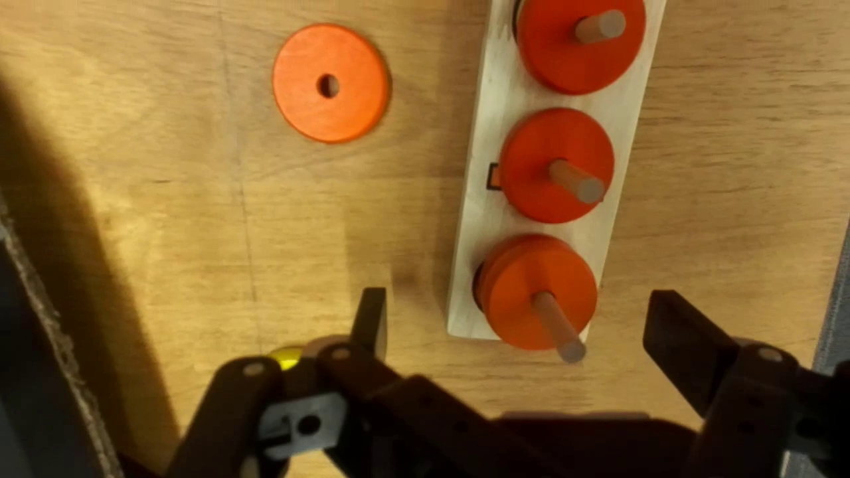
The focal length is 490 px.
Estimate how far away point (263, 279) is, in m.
0.19
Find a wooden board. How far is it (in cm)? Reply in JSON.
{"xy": [472, 324], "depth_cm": 18.6}
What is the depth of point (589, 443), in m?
0.09
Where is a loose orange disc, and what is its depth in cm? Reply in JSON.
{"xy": [331, 83], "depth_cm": 16.5}
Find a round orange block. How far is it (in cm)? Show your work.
Position in the image: (524, 299)
Edges: (487, 319), (585, 261)
Size in pixels = √((585 − 487)² + (319 − 261)²) = 114 px
Real size ≈ 3.7 cm
Distance from the camera = focal length × real size / size in pixels = 490 × 3.7 / 114 = 15.9 cm
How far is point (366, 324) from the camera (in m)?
0.13
